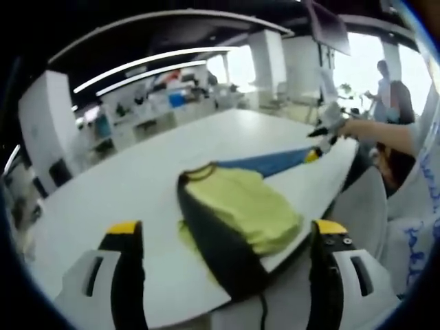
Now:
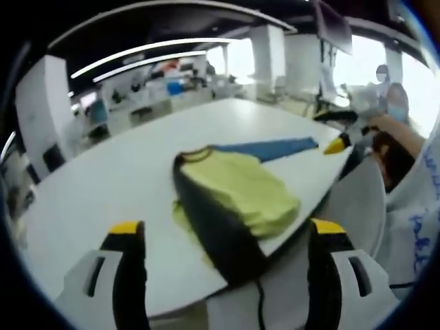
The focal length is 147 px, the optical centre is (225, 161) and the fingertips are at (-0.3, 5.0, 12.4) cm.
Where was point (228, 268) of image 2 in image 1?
[230, 284]
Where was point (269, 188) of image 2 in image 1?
[271, 205]
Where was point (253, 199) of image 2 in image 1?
[255, 217]
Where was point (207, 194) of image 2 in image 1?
[211, 213]
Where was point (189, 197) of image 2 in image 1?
[193, 216]
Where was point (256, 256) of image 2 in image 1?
[258, 272]
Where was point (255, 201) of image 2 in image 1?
[257, 219]
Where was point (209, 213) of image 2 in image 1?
[212, 231]
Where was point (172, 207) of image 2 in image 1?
[178, 226]
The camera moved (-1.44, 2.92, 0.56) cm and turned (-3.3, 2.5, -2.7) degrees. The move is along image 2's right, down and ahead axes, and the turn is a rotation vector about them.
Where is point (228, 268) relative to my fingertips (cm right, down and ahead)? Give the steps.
In image 1: (230, 284)
Lens distortion: significant, but it mostly cancels in the depth
Without the rotation = (230, 284) rotated by (3.3, -2.5, 2.7) degrees = (218, 270)
Shift in x = 218 − 228 = -10 px
Pixels from centre = 218 − 225 = -7 px
Depth = (focal length × move right − pixels from centre × move ahead) / shift = (147 × (-1.44) − (-7) × 0.56) / (-10) = (-211.68 − (-3.92)) / (-10) = -207.76 / (-10) = 20.8 cm
Right of the camera ≈ 0.4 cm
Down from the camera ≈ 19.0 cm
Offset = (right, down, depth) − fingertips = (0.4, 19.0, 20.8) − (-0.3, 5.0, 12.4) = (0.7, 14.0, 8.4) cm
Between the fingers? no
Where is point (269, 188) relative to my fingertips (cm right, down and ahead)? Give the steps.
In image 1: (271, 205)
Lens distortion: small
Without the rotation = (271, 205) rotated by (3.3, -2.5, 2.7) degrees = (262, 197)
Shift in y = 197 − 188 = 9 px, too small to triangulate
Depth by eye ≈ 36.2 cm
Right of the camera ≈ 11.1 cm
Down from the camera ≈ 7.1 cm
Offset = (right, down, depth) − fingertips = (11.1, 7.1, 36.2) − (-0.3, 5.0, 12.4) = (11.4, 2.1, 23.8) cm
Between the fingers? no
